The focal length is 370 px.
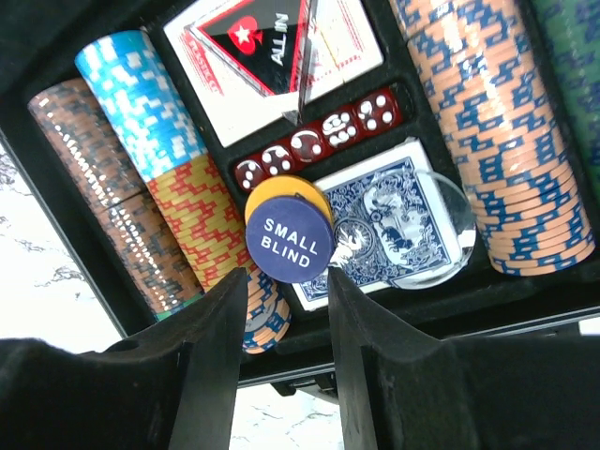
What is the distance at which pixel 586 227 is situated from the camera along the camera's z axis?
0.142m

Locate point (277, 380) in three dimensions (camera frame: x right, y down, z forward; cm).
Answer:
(-1.4, 8.4, 20.2)

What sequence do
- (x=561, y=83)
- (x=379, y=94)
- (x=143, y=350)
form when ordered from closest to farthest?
(x=143, y=350), (x=561, y=83), (x=379, y=94)

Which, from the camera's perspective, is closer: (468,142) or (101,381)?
(101,381)

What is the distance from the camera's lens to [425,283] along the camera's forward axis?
178mm

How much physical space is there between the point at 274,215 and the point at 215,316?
3.73 inches

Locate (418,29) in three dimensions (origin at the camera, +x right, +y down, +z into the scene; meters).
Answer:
(0.043, -0.074, 0.136)

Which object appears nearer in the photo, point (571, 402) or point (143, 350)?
point (571, 402)

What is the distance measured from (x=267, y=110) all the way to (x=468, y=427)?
0.553 ft

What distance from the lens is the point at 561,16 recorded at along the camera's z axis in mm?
124

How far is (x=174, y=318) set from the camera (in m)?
0.094

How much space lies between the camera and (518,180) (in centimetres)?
13.8

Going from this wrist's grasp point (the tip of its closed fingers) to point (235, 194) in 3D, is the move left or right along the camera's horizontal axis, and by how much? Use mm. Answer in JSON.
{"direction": "left", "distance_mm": 30}

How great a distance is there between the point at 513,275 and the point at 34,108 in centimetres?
25.1

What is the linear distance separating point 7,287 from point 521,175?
1.346 feet

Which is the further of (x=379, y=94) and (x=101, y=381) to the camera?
(x=379, y=94)

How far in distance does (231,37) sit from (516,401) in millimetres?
176

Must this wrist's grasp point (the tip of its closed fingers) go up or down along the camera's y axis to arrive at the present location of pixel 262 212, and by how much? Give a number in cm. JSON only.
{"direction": "up", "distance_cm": 2.7}

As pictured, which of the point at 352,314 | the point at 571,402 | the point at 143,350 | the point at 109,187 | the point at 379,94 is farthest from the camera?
the point at 109,187

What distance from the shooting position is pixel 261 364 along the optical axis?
0.212 m

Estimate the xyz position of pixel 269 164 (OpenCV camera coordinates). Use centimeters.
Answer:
(-1.7, -3.2, 19.0)

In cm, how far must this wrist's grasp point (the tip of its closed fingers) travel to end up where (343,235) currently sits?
4.9

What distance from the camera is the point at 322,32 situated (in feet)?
0.525

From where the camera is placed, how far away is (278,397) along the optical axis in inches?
10.91

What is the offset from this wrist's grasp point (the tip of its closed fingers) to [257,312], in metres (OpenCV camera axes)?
(-0.019, 0.027, 0.052)

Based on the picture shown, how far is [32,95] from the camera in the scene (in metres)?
0.200

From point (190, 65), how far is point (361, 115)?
0.090 m
